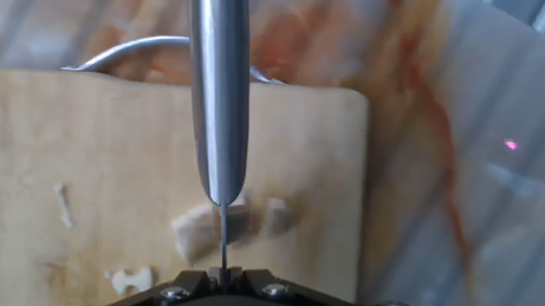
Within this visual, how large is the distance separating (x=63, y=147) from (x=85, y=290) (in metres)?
0.09

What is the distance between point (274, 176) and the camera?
321mm

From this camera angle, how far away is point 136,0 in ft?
1.03

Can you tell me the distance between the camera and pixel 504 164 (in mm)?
349

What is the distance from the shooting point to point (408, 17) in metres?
0.33

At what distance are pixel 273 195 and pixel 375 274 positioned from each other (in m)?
0.09

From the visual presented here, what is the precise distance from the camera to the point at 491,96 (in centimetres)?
34.2

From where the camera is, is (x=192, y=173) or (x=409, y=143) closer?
(x=192, y=173)

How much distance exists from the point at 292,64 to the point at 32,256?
19.6cm

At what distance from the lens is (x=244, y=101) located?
0.15 metres

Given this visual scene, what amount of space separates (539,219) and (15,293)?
13.00 inches

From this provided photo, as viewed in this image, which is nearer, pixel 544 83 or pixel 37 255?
pixel 37 255

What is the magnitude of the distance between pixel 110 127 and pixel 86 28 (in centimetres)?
6.3

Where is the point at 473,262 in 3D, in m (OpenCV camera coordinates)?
(0.128, 0.070, 0.358)

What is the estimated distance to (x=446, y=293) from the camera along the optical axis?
1.179 ft

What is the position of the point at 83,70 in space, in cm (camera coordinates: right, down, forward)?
(-11.4, -5.0, 31.3)

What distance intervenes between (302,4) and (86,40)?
13.3 centimetres

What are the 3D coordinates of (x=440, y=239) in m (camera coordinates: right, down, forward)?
(0.107, 0.055, 0.353)

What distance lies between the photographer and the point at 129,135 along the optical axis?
31.1cm

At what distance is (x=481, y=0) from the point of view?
332 millimetres
